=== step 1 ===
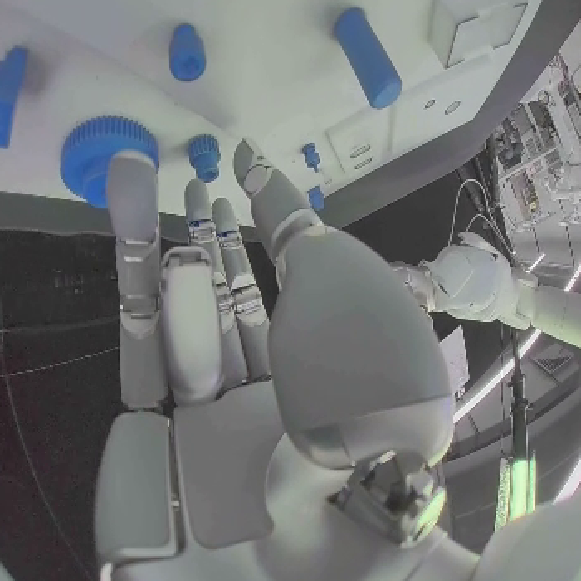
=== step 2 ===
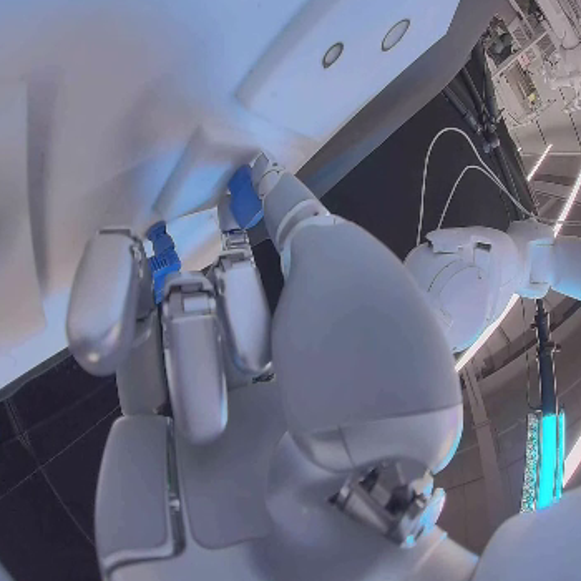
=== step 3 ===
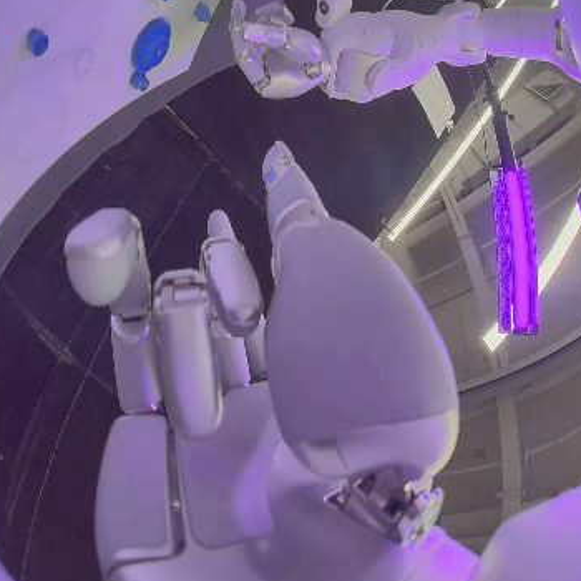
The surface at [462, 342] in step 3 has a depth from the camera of 2.181 m.
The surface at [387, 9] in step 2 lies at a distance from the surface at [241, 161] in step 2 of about 0.103 m.
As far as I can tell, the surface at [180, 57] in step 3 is 0.261 m from the camera.
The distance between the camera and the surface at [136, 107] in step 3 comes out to 0.250 m.
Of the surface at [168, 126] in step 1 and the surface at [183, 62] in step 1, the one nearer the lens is the surface at [183, 62] in step 1.
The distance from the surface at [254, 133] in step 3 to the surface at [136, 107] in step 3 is 0.768 m.
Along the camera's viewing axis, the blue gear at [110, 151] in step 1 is 0.085 m out.
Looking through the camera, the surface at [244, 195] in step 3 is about 1.037 m away.
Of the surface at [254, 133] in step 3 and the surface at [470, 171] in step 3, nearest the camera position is the surface at [254, 133] in step 3.
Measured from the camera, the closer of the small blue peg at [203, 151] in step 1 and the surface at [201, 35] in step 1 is the surface at [201, 35] in step 1.
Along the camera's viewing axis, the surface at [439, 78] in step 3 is 0.873 m out.
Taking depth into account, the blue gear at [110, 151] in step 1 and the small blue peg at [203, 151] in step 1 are 0.058 m apart.
